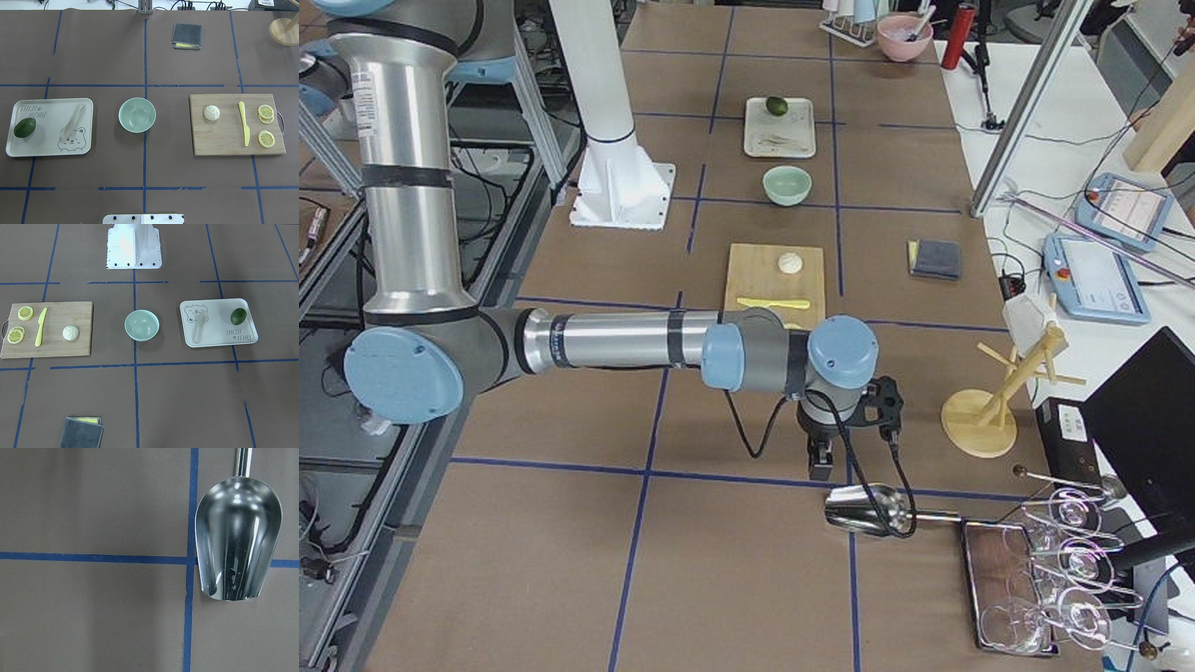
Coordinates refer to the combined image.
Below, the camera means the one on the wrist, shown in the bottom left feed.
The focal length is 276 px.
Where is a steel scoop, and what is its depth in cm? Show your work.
Pixel: (237, 539)
Edge pixels: (195, 514), (281, 514)
Size in the image = 281 - 195 = 86 px
True size ≈ 9.5 cm
Depth = focal length · true size / size in the image = 276 · 9.5 / 86 = 30.5 cm
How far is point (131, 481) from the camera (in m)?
0.361
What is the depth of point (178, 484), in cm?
35.6
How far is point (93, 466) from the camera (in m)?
0.365
